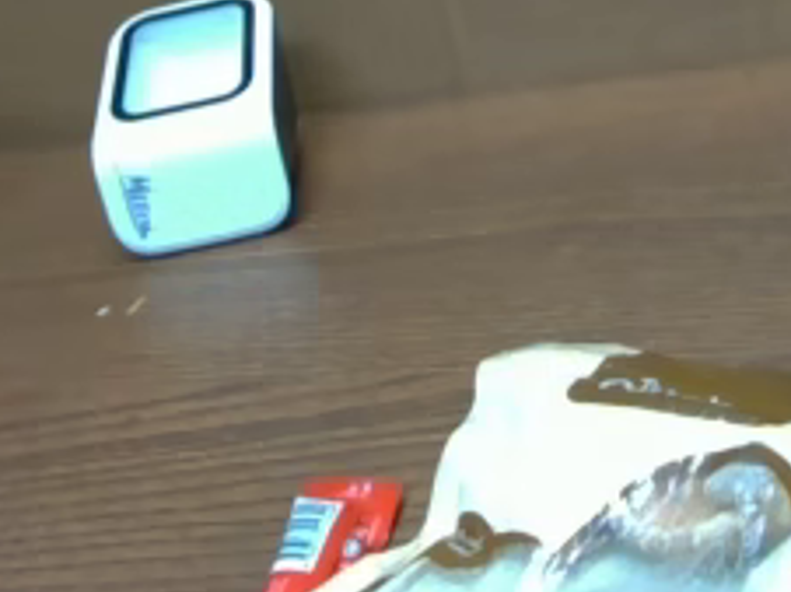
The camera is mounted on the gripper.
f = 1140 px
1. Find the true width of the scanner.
about 94 mm
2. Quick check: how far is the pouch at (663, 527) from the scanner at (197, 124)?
about 314 mm
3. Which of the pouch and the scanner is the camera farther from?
the scanner
